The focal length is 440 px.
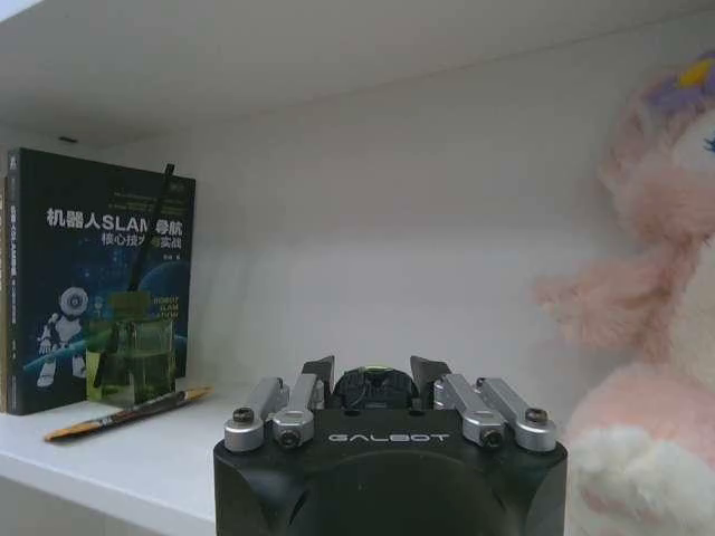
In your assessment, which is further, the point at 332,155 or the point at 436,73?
the point at 332,155

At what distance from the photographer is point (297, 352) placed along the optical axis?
492 mm

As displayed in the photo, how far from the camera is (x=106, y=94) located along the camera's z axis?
0.46m

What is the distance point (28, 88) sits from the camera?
0.44 metres

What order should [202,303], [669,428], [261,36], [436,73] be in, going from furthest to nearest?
[202,303] → [436,73] → [261,36] → [669,428]

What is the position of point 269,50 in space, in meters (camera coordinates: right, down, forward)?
(-0.070, -0.189, 0.372)

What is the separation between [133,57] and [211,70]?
6.6 cm

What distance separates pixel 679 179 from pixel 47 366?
0.55 meters

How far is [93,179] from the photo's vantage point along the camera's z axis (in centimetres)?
46.7

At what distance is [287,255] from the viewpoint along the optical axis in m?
0.50

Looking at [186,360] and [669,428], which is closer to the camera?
[669,428]

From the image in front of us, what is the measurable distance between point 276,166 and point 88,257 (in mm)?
226

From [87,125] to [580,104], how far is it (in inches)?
22.18

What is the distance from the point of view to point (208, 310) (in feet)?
1.83

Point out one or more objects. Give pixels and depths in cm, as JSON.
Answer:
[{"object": "orange-tipped pen", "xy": [126, 412], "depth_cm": 39.1}]

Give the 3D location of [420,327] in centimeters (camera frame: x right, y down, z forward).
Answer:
(6.7, 5.5, 42.7)

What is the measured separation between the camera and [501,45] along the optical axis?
36.9 centimetres

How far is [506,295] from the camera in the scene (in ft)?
1.28
